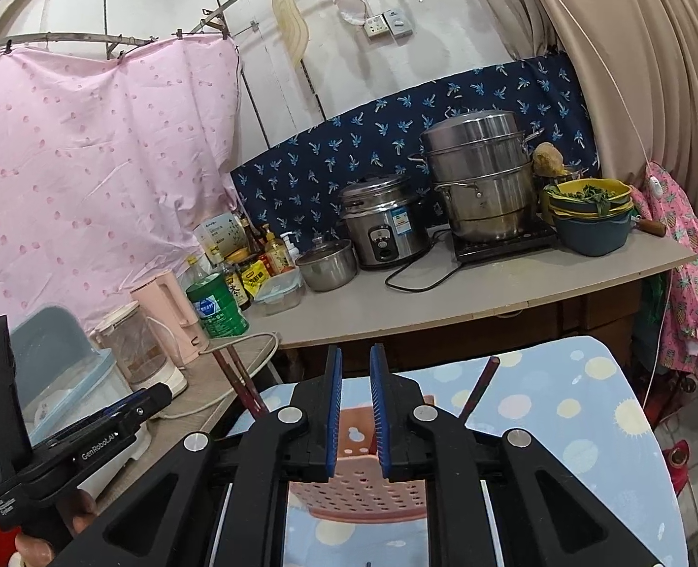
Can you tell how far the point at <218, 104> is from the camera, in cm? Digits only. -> 104.1
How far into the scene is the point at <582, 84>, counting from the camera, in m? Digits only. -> 0.599
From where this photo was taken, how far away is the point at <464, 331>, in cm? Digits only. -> 68.1
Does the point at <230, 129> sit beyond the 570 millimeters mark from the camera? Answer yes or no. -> Yes
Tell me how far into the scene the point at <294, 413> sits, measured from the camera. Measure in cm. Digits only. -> 7.9
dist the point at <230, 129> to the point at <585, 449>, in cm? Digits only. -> 148.7
